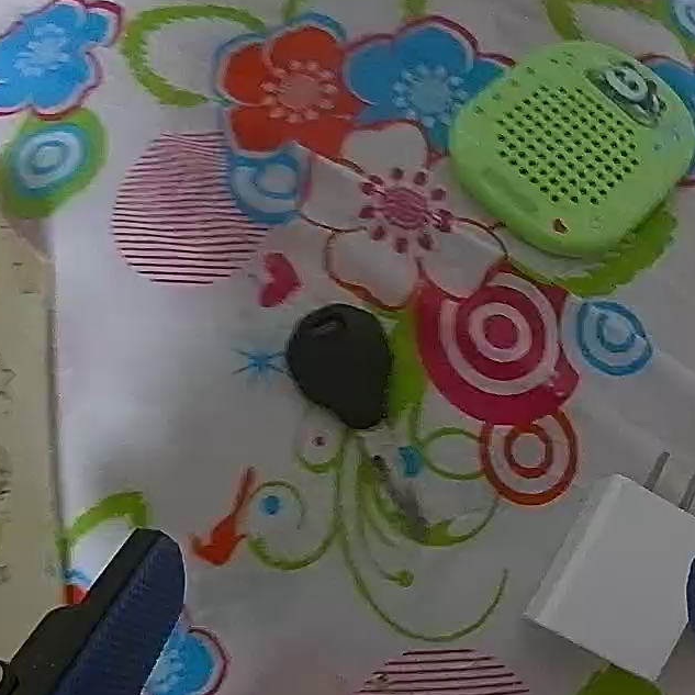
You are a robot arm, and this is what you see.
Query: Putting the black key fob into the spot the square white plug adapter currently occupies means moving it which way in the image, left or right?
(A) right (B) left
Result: A
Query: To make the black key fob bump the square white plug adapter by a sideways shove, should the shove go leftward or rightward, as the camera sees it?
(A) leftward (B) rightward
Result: B
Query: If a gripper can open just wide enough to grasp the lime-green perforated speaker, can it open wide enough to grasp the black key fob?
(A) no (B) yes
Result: B
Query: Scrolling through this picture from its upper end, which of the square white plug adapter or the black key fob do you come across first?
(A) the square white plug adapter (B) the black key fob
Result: B
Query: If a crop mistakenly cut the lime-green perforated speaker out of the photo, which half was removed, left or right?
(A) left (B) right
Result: B
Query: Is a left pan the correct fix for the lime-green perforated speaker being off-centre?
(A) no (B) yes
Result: A
